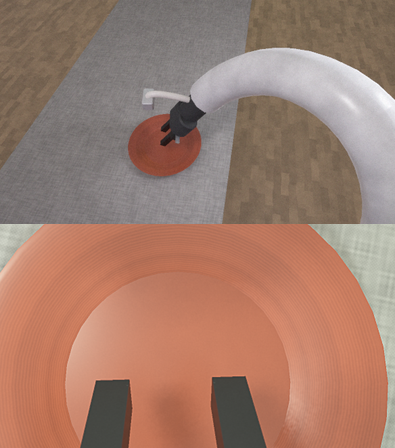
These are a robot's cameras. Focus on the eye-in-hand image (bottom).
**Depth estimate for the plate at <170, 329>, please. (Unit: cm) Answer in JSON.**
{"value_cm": 19.0}

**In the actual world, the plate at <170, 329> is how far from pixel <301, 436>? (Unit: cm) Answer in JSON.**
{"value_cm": 8.3}

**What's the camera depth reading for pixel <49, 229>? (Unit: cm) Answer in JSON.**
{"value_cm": 17.3}

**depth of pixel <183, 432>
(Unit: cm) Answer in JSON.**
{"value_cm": 18.8}

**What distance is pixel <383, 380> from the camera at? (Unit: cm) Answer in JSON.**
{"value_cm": 18.8}

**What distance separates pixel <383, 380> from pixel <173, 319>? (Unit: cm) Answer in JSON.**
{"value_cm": 10.4}

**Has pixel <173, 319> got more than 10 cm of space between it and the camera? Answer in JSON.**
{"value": true}

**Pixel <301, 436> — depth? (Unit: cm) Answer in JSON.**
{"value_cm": 19.1}

